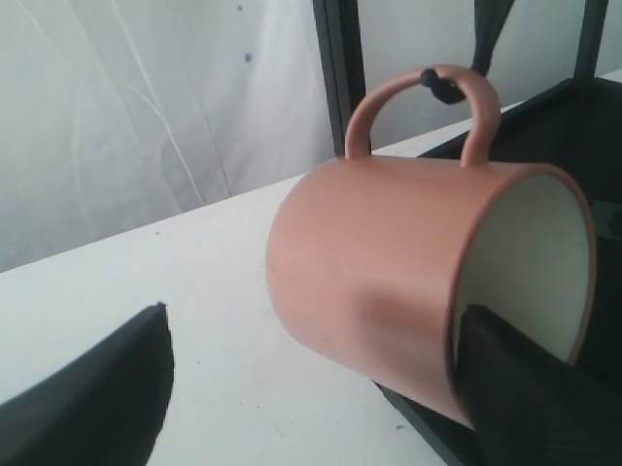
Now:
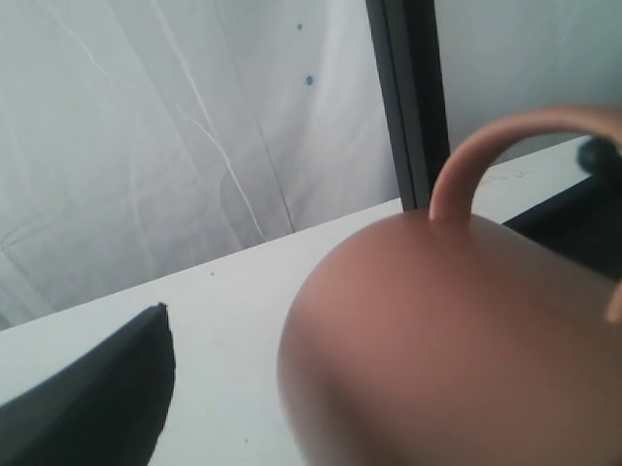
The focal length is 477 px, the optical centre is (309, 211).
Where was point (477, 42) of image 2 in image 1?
[394, 32]
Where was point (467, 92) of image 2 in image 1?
[386, 76]
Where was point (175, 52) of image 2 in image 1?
[120, 24]
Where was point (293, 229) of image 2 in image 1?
[231, 194]
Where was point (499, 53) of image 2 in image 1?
[412, 43]
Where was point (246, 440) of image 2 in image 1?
[199, 362]
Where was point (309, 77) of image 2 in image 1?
[248, 55]
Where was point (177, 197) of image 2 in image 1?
[119, 164]
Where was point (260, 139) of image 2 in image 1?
[201, 110]
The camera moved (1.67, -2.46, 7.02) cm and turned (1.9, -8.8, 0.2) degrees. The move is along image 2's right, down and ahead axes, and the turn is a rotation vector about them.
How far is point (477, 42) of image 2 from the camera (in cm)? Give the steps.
In image 1: (394, 32)
Lens distortion: small
Corrected for the turn = (394, 32) rotated by (-1.9, 8.8, -0.2) degrees = (470, 43)
Shift in x = 470 - 477 = -7 px, too small to triangulate
Depth by eye ≈ 63.0 cm
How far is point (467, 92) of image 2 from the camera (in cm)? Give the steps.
In image 1: (386, 76)
Lens distortion: small
Corrected for the turn = (386, 76) rotated by (-1.9, 8.8, -0.2) degrees = (462, 88)
Shift in x = 462 - 467 = -5 px, too small to triangulate
Depth by eye ≈ 66.3 cm
